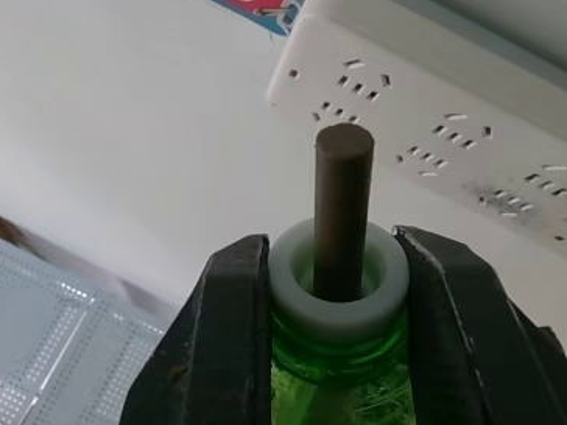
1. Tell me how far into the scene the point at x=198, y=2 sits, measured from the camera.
0.256 metres
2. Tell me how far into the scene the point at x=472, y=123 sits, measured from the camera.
0.205 metres
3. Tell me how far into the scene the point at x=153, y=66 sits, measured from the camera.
0.332 metres
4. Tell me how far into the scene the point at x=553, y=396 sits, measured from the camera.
0.065 metres
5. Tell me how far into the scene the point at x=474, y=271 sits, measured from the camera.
0.081 metres
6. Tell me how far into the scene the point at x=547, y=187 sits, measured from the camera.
0.221 metres
